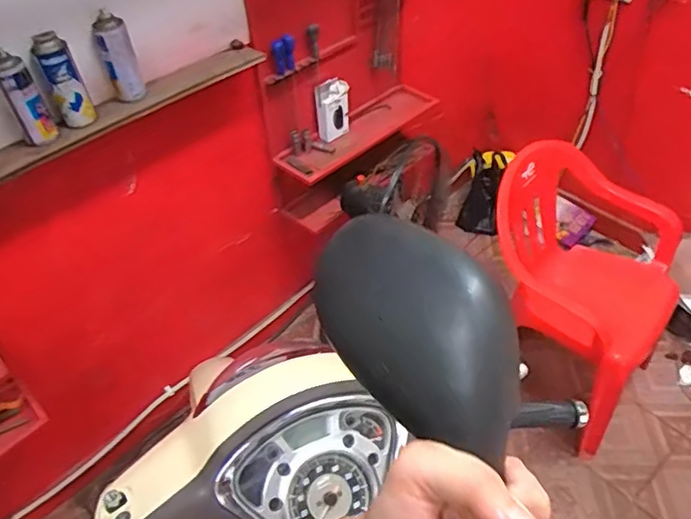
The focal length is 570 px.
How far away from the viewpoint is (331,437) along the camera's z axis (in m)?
0.559

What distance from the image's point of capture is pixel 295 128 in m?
1.510

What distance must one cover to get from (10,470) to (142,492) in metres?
1.070

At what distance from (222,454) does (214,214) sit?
1125 millimetres

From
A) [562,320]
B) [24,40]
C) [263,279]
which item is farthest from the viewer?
[263,279]

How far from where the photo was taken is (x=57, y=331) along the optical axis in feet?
4.461

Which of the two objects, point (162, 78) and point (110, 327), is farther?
point (110, 327)

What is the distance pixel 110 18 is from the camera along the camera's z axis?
41.01 inches

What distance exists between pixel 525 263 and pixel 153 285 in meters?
1.055

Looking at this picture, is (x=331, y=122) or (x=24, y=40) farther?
(x=331, y=122)

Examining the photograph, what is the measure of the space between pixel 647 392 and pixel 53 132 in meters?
1.831

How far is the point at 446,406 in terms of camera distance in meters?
0.272

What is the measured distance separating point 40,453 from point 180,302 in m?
0.535

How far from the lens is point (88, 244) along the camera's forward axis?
1.346 m

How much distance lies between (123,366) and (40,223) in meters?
0.543

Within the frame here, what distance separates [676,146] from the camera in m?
1.848

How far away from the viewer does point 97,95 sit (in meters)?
1.143

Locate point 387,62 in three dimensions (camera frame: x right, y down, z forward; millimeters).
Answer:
(124, -584, 1689)

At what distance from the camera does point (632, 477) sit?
1.604 m

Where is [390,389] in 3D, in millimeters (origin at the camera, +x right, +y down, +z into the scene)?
(23, 66, 286)

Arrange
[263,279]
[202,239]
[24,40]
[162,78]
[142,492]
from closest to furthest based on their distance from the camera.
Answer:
[142,492], [24,40], [162,78], [202,239], [263,279]

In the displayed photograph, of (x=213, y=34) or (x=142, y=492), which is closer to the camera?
(x=142, y=492)

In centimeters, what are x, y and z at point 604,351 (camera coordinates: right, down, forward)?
(63.3, 22.5, 138.8)
